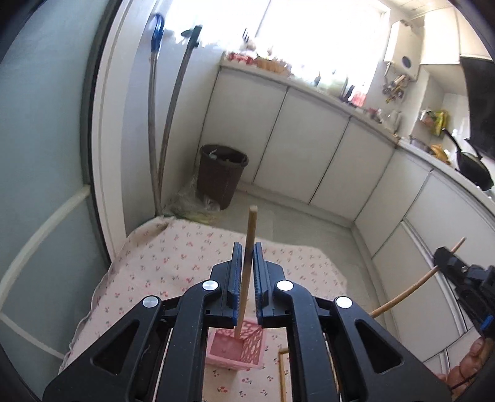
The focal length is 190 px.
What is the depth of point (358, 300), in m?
0.76
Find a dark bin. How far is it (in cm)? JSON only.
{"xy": [222, 165], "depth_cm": 88.0}
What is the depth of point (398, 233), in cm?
79.0
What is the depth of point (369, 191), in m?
1.14
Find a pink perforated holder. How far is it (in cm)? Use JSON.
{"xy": [227, 352], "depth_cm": 26.0}
